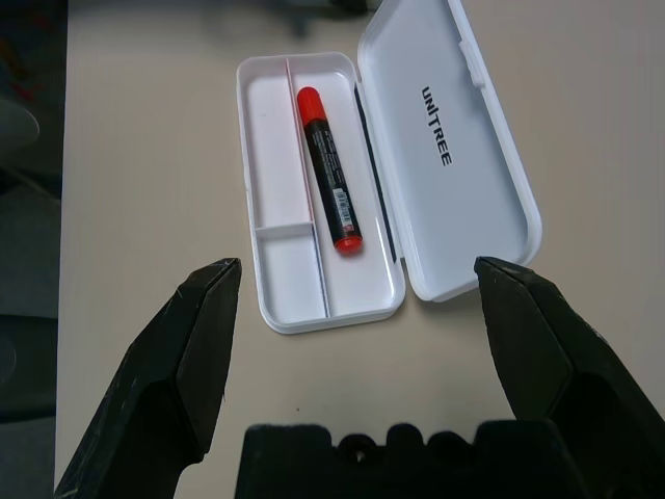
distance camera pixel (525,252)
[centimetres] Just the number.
16.7

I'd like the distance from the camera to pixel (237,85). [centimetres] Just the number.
28.9

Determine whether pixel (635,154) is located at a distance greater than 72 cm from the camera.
no

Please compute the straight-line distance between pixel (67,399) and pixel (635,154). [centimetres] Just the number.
41.1

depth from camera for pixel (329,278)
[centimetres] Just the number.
24.8

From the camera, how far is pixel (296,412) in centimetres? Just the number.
22.6

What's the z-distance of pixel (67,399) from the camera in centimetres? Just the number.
22.1

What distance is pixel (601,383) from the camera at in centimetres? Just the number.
7.3

